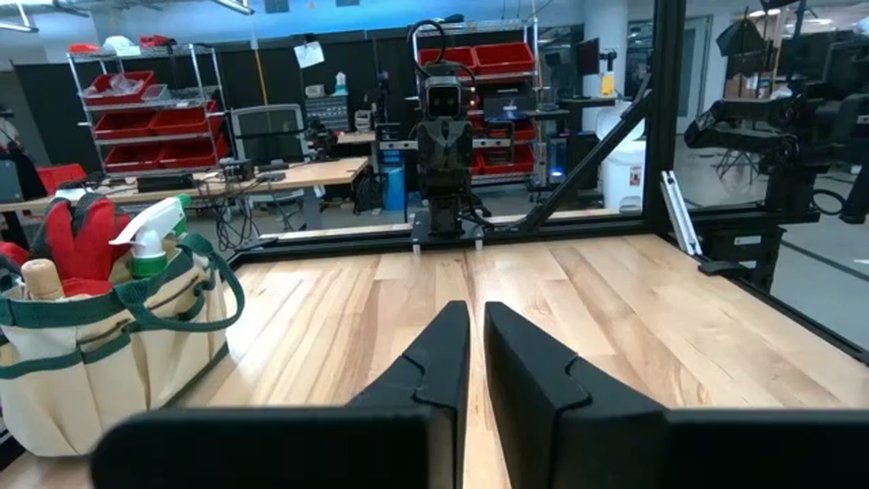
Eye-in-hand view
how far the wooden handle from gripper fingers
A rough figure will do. ~36 centimeters
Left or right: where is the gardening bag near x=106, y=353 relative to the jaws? left
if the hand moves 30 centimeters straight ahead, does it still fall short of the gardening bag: no
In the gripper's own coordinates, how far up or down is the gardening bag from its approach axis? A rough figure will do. down 13 centimeters
